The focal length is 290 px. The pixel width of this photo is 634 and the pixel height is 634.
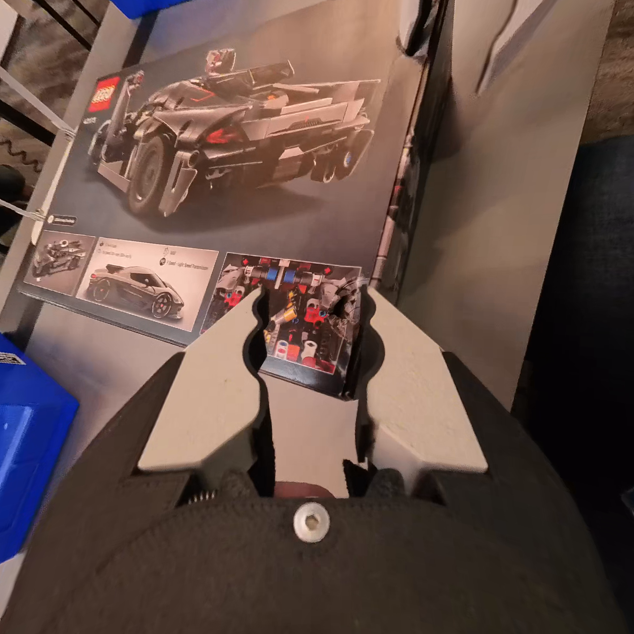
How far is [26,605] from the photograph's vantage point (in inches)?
1.68

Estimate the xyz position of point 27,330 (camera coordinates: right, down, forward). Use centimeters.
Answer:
(-42.5, 2.0, 42.3)

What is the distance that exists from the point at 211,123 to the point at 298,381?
0.22 meters

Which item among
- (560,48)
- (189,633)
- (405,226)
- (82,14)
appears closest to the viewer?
(189,633)

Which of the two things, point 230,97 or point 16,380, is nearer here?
point 230,97

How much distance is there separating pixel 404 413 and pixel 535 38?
30.0 centimetres

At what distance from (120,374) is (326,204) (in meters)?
0.30

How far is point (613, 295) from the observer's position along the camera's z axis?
0.670ft

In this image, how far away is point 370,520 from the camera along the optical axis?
0.05 meters

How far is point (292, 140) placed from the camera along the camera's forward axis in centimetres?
19.9

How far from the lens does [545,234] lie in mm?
187

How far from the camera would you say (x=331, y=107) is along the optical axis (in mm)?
190

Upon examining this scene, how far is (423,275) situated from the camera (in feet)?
0.70

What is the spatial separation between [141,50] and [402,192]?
56.2 centimetres

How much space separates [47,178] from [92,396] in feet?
1.41

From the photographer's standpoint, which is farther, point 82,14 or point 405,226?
point 82,14

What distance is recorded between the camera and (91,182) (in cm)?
29.7

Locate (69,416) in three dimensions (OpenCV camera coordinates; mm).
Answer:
(-282, 113, 327)

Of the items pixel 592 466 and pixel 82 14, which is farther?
pixel 82 14

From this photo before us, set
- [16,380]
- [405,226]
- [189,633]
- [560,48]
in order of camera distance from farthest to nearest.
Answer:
[16,380]
[560,48]
[405,226]
[189,633]

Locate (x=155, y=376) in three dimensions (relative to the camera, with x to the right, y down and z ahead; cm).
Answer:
(-4.6, 1.7, 8.3)

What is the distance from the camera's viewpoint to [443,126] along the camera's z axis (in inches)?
9.05

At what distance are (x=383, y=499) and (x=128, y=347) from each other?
1.158ft
